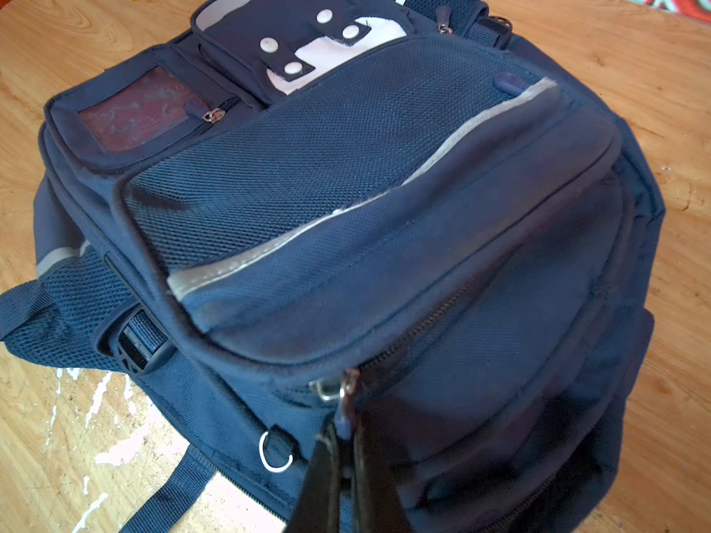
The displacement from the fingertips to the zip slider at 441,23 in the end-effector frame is 84 mm right, 139 mm up and 246 mm forward.
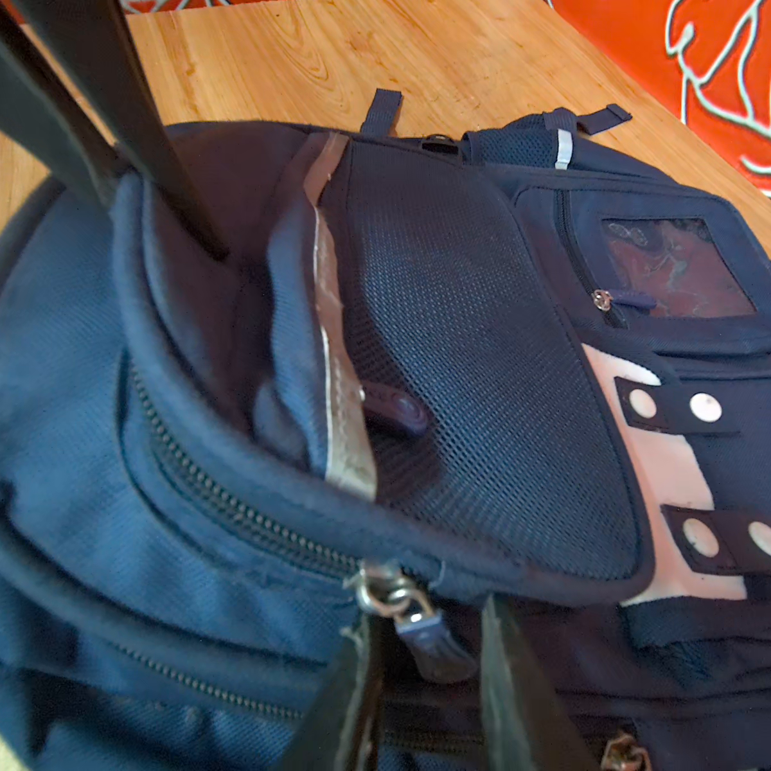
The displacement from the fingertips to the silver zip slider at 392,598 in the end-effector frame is 7 mm left, 15 mm up and 6 mm back.
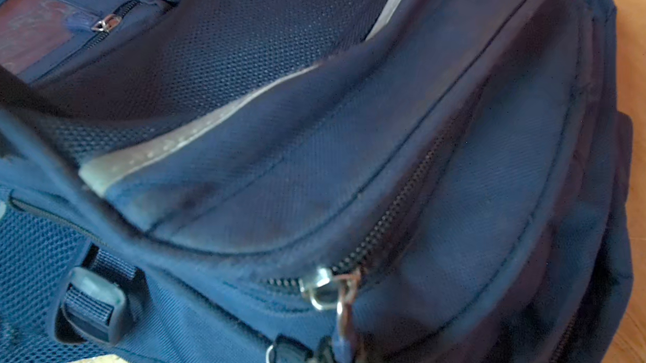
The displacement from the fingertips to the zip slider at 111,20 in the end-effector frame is 134 mm left, 59 mm up and 155 mm forward.
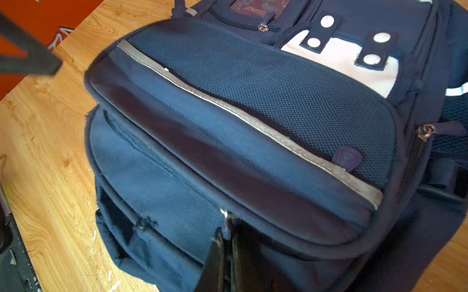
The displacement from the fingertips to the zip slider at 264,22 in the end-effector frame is 49 mm right, 120 mm up and 189 mm forward.
